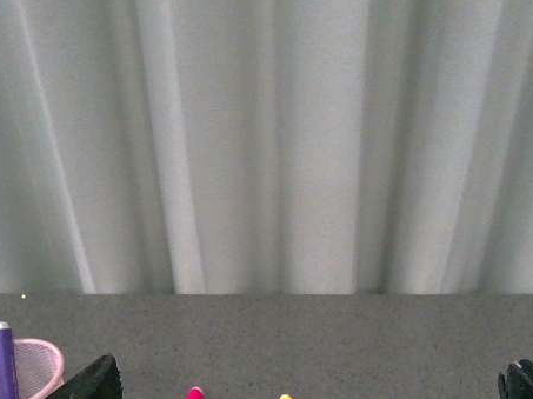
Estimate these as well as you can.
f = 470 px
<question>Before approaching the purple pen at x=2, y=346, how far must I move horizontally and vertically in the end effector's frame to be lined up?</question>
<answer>Go 0.220 metres left and 0.172 metres down.</answer>
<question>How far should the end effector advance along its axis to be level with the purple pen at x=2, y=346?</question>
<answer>The purple pen at x=2, y=346 is 0.214 metres ahead.</answer>
